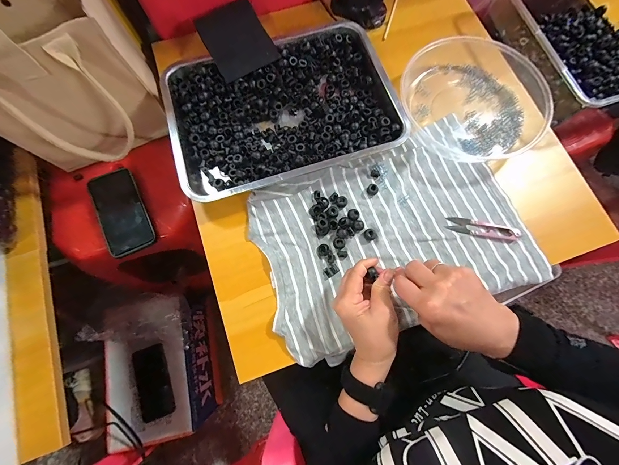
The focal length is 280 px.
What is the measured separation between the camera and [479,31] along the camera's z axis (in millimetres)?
522

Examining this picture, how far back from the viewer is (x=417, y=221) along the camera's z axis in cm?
41.6

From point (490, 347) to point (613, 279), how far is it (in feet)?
3.53

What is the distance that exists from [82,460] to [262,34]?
43.85 inches

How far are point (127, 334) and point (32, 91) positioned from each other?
2.114 ft

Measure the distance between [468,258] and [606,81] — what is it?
451mm

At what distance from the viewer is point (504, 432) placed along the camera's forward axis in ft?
0.77

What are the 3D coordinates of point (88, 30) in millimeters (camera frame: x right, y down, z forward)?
(-282, -257, 353)

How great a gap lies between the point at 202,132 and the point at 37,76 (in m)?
0.21

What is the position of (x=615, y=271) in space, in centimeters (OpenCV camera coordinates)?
(105.0, 13.3, 93.8)

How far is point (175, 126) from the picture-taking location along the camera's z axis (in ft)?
1.38

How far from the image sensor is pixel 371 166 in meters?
0.44

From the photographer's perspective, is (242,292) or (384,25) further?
(384,25)

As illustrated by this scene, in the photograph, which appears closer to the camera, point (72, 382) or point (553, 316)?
point (72, 382)

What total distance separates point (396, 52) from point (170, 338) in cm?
81.5

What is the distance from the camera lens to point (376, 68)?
0.44 meters

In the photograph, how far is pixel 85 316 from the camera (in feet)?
2.43

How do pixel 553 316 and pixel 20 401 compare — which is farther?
pixel 553 316

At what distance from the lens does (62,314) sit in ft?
2.31

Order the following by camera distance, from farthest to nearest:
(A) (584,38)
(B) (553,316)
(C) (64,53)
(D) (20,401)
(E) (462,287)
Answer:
(B) (553,316) → (A) (584,38) → (D) (20,401) → (C) (64,53) → (E) (462,287)

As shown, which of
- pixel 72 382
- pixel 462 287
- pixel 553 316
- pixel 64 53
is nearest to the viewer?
pixel 462 287

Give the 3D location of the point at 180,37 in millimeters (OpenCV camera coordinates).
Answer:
(-237, -360, 510)

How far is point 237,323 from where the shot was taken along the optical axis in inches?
15.48
